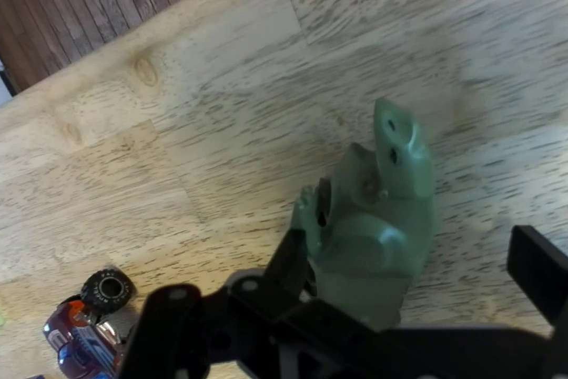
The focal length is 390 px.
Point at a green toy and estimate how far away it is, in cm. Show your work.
Position in the image: (372, 237)
Opposite edges: (317, 187), (432, 237)
Size in the image = sqrt((432 - 317)^2 + (237 - 187)^2) = 125 px
Real size: about 5.3 cm
Distance from the camera = focal length * real size / size in the image = 390 * 5.3 / 125 = 16.5 cm
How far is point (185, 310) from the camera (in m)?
0.10
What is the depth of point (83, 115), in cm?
22.3
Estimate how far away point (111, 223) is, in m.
0.25
